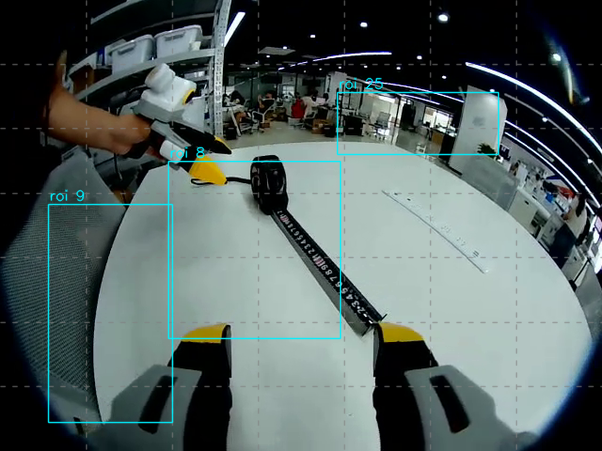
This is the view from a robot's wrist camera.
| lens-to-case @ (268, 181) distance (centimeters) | 29.4 |
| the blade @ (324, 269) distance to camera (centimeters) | 22.7 |
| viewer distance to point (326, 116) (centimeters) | 449.8 |
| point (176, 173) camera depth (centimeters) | 46.1 |
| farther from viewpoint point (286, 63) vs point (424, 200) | point (286, 63) |
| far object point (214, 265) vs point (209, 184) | point (209, 184) |
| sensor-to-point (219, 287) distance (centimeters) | 20.5 |
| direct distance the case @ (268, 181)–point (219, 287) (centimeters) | 17.0 |
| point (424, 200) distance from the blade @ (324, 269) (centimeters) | 36.1 |
